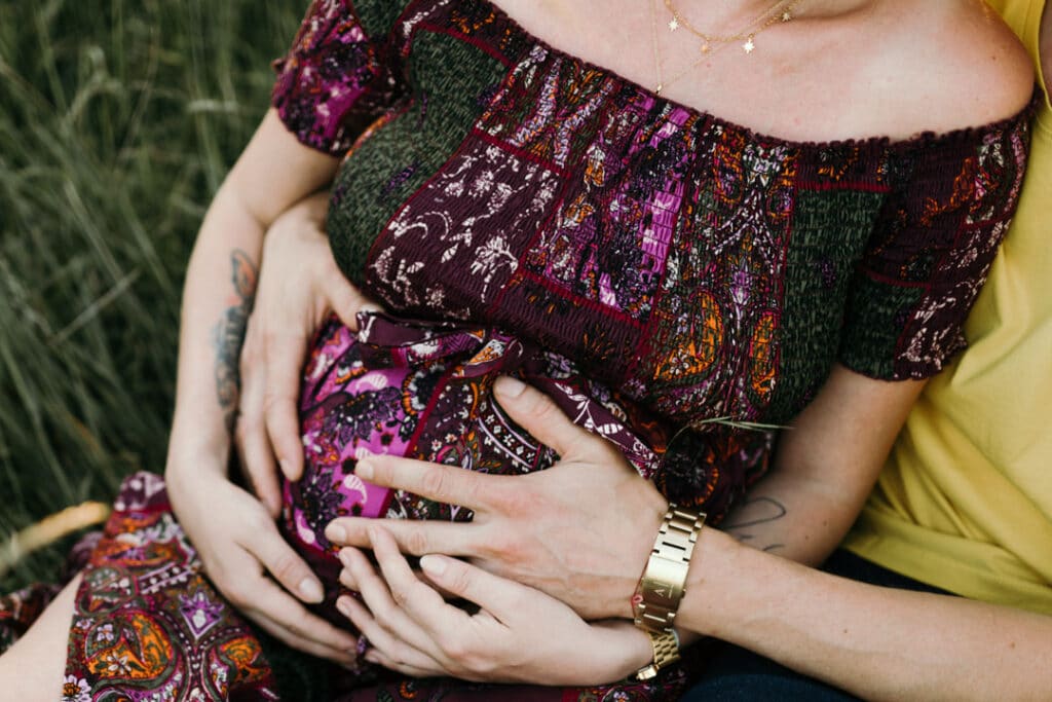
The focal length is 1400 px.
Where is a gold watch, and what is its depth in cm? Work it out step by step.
Pixel: (667, 570)
Edge pixels: (654, 650), (686, 510)
Apparent size = √((686 − 654)² + (650 − 510)²) = 144 px
Physical size ≈ 8.0 cm
Depth = focal length × physical size ÷ apparent size = 1400 × 8.0 ÷ 144 = 77.8 cm
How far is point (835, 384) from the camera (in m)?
0.827
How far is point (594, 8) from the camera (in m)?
0.791
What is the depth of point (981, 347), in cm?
81.3
